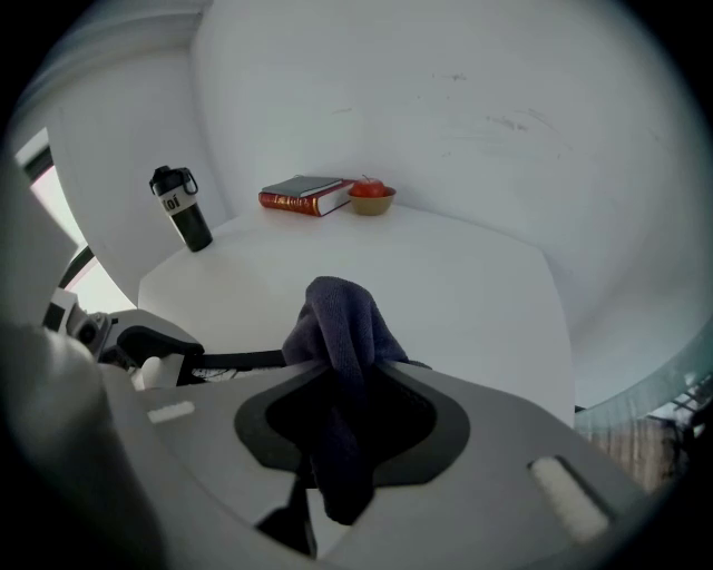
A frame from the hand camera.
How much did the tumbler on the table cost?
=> Can't tell from the photo.
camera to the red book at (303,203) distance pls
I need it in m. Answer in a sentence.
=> It's about 0.388m away.
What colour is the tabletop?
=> The tabletop is white.
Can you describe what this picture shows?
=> A gripper holds a dark bluish cloth in front of a white table with a black and white tumbler, a stack of books and a small bowl with a red apple in it.
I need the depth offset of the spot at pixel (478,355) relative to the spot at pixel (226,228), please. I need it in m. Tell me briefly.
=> Something like -0.263m.
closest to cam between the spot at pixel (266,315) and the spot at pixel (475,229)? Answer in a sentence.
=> The nearer one is the spot at pixel (266,315).
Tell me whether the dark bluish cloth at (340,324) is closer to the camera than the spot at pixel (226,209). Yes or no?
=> yes
